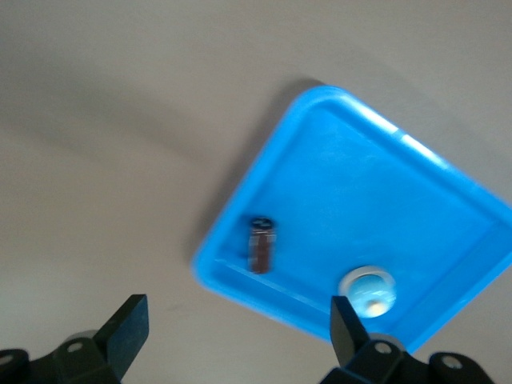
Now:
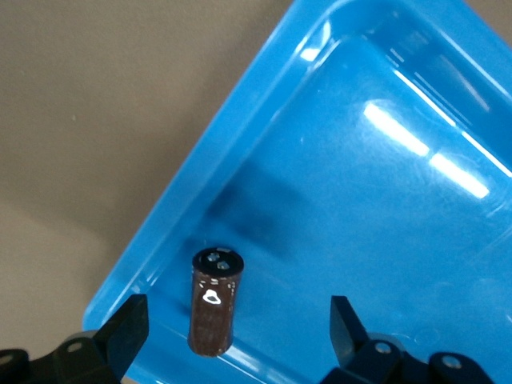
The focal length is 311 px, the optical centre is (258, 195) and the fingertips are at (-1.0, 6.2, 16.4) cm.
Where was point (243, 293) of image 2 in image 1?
[275, 238]
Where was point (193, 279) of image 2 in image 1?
[249, 234]
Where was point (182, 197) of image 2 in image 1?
[240, 195]
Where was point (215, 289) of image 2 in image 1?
[262, 236]
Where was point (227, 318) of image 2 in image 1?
[269, 251]
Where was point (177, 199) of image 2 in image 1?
[237, 197]
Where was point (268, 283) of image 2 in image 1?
[287, 233]
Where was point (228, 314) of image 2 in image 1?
[269, 250]
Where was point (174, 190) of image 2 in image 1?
[236, 193]
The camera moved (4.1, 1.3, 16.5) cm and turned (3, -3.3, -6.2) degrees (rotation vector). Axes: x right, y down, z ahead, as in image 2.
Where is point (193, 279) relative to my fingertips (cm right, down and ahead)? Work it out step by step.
Match in image 1: (249, 234)
Lens distortion: small
With the camera's turn undone = (249, 234) rotated by (-3, 3.3, 6.2) degrees = (262, 250)
Parallax in x = 262 − 193 = 69 px
Pixels from centre = 262 − 258 = 4 px
Depth = (focal length × move right − pixels from centre × move ahead) / parallax = (311 × 4.1 − 4 × 16.5) / 69 = (1275.1 − 66) / 69 = 1209.1 / 69 = 17.5 cm
Right of the camera = (x − centre x) × depth / focal length = (193 − 258) × 17.5 / 311 = -3.7 cm
Down from the camera = (y − centre y) × depth / focal length = (279 − 195) × 17.5 / 311 = 4.7 cm
From the fingertips = (right, down, depth) − fingertips = (-3.7, 4.7, 17.5) − (-1.0, 6.2, 16.4) = (-2.7, -1.5, 1.1) cm
Would the fingertips close on that exact spot? maybe
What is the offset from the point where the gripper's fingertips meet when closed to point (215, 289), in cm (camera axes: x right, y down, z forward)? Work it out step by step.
Match in image 1: (262, 236)
Lens distortion: small
With the camera's turn undone = (262, 236) rotated by (-3, 3.3, 6.2) degrees = (275, 254)
Parallax in x = 275 − 215 = 60 px
Pixels from centre = 275 − 258 = 17 px
Depth = (focal length × move right − pixels from centre × move ahead) / parallax = (311 × 4.1 − 17 × 16.5) / 60 = (1275.1 − 280.5) / 60 = 994.6 / 60 = 16.6 cm
Right of the camera = (x − centre x) × depth / focal length = (215 − 258) × 16.6 / 311 = -2.3 cm
Down from the camera = (y − centre y) × depth / focal length = (289 − 195) × 16.6 / 311 = 5.0 cm
From the fingertips = (right, down, depth) − fingertips = (-2.3, 5.0, 16.6) − (-1.0, 6.2, 16.4) = (-1.3, -1.2, 0.2) cm
Would the fingertips close on that exact spot? maybe
